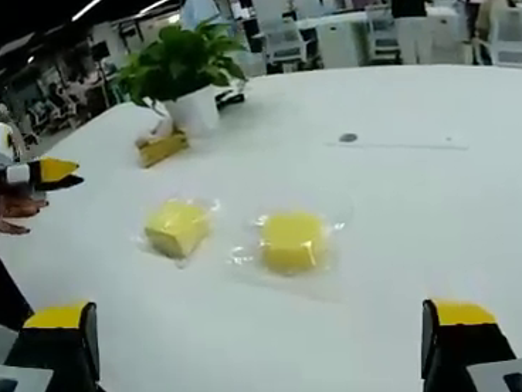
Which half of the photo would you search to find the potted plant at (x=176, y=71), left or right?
left
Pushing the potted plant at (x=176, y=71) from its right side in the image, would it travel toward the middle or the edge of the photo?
the edge
